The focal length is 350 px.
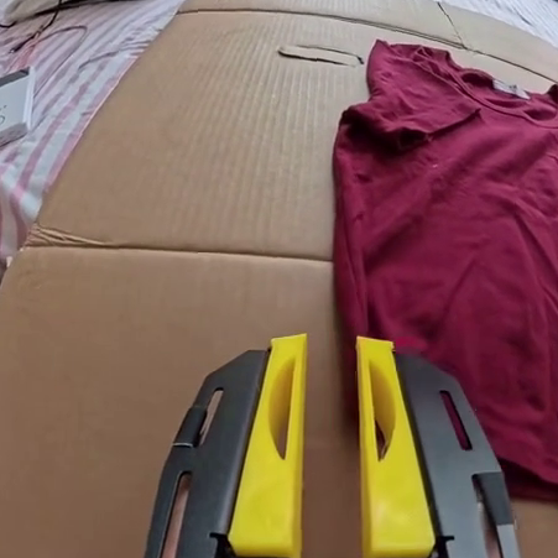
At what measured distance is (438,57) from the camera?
43.0 cm

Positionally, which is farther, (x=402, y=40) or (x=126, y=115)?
(x=402, y=40)

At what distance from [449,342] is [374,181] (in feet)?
0.495

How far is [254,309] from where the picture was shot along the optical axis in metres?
0.237

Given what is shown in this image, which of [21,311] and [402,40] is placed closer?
[21,311]

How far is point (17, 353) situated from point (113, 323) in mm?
84

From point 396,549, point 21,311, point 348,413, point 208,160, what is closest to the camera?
point 396,549

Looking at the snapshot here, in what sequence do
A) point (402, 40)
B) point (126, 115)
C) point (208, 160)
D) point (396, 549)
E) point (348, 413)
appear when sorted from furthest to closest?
point (402, 40)
point (126, 115)
point (208, 160)
point (348, 413)
point (396, 549)

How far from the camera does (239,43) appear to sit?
1.425 feet

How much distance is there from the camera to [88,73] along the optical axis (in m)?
0.423

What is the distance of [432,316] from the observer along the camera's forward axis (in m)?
0.232

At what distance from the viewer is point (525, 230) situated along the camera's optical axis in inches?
10.96

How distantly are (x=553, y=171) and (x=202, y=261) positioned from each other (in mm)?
403

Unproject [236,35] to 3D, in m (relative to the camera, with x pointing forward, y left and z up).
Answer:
(0.450, 0.069, 0.357)

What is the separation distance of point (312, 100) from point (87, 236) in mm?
264

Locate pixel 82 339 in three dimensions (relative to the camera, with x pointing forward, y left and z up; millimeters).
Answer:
(225, 140, -38)

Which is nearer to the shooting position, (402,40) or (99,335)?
(99,335)

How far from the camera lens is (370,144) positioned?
0.317 meters

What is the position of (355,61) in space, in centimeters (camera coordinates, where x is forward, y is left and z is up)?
(41.9, -9.3, 29.6)

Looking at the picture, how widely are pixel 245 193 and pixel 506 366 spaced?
24.6cm

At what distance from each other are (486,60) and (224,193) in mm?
542

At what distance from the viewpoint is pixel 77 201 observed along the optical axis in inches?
11.37

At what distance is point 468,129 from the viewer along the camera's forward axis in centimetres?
35.0
